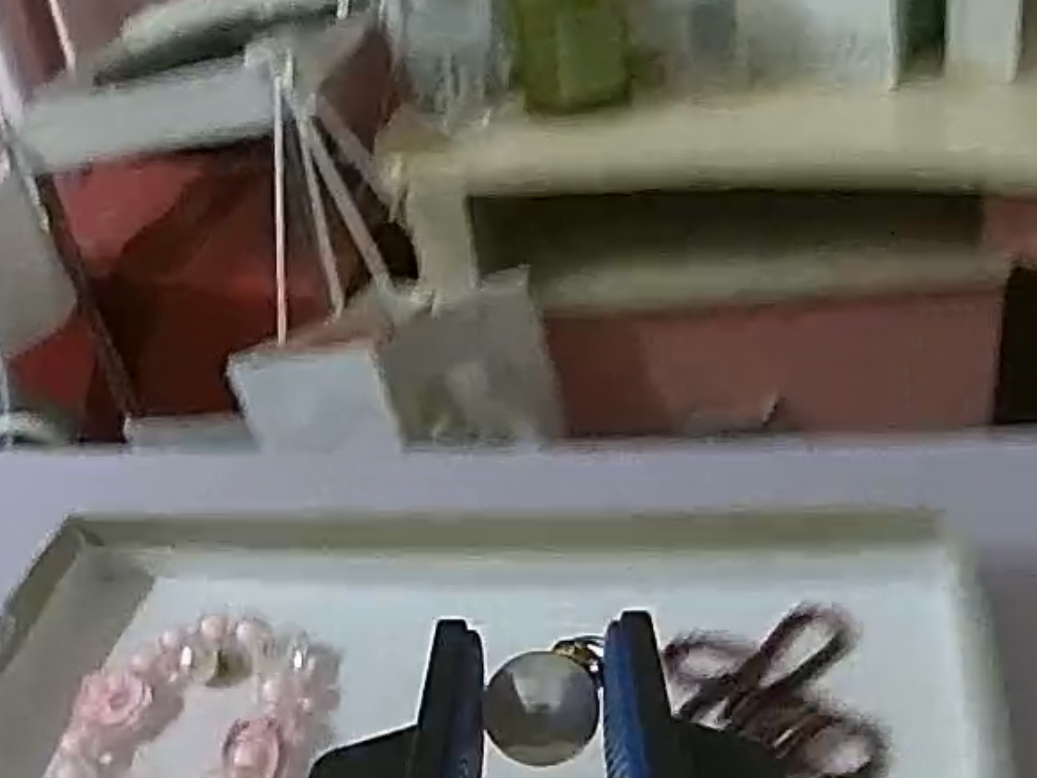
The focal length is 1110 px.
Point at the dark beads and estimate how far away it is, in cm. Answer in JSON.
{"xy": [780, 682], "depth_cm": 29.1}
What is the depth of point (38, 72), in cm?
101.1
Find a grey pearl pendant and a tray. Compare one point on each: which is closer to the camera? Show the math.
Grey pearl pendant: at (543, 703), depth ~ 12.4 cm
Tray: at (513, 539), depth ~ 34.1 cm
Comparison: 12.4 < 34.1
Closer to the camera: grey pearl pendant
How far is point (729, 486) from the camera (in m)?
0.37
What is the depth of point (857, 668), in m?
0.29
